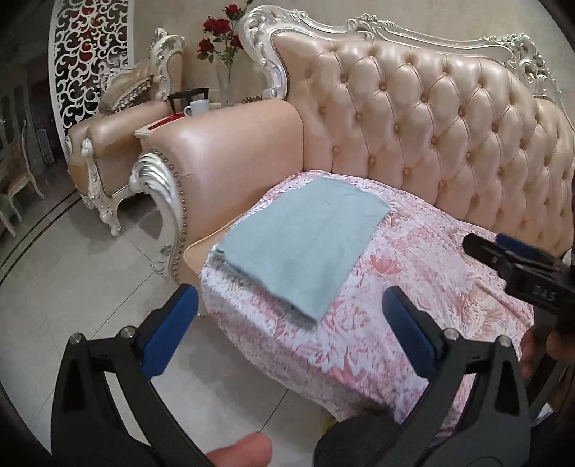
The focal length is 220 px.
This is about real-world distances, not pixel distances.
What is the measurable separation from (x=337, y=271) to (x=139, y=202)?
1.45 m

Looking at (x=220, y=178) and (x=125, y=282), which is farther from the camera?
(x=125, y=282)

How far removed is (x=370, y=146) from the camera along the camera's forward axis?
0.62 meters

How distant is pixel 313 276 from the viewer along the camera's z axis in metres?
0.31

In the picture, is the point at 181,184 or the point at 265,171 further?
the point at 265,171

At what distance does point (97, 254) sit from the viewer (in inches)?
35.20

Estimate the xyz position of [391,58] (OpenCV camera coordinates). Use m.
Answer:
(0.305, -0.502, 0.459)

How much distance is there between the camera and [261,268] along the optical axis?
31.6 cm

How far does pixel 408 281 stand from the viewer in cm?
34.0

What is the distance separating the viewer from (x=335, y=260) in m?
0.34

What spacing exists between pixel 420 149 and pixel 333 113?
28.6cm

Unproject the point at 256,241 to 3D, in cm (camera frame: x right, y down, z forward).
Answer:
(-5.1, 2.0, 35.4)

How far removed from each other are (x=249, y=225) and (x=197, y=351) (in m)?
0.58

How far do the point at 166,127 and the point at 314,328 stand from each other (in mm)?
445

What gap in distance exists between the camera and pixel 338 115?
23.52 inches

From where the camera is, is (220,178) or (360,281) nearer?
(360,281)

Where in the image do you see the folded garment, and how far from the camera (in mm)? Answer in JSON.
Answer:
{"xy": [302, 244], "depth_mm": 355}

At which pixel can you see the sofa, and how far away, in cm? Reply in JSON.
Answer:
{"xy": [431, 119], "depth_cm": 49.1}

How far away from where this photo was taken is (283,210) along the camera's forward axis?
1.373ft
